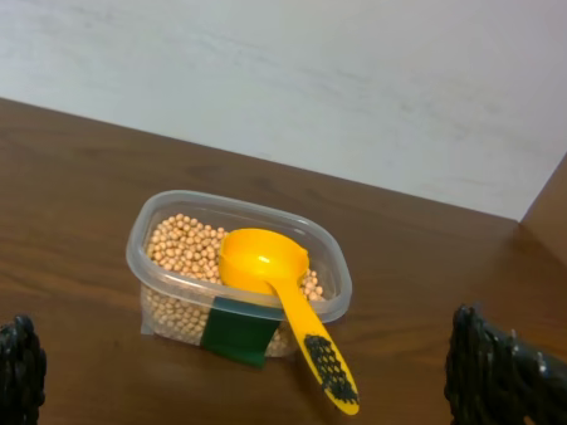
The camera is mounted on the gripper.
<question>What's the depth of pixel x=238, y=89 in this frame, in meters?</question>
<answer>0.572 m</answer>
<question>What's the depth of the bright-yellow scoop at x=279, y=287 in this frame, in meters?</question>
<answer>0.268 m</answer>
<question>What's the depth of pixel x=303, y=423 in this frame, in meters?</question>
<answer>0.270 m</answer>
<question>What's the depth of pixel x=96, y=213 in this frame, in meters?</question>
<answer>0.388 m</answer>
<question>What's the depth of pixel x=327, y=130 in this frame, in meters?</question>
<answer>0.623 m</answer>
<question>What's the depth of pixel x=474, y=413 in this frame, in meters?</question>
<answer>0.085 m</answer>
